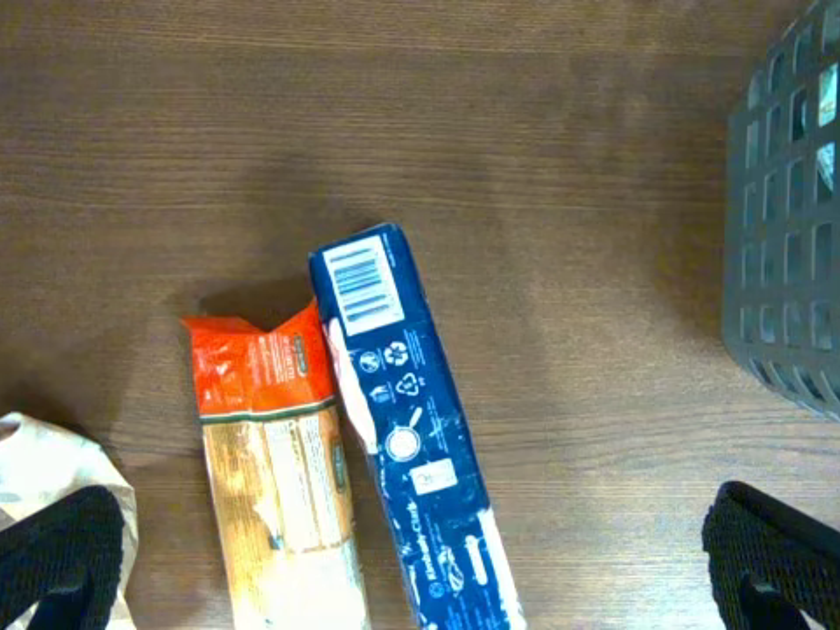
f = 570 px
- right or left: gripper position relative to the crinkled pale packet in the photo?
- Right.
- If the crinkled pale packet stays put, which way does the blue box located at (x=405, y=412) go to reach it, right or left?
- Left.
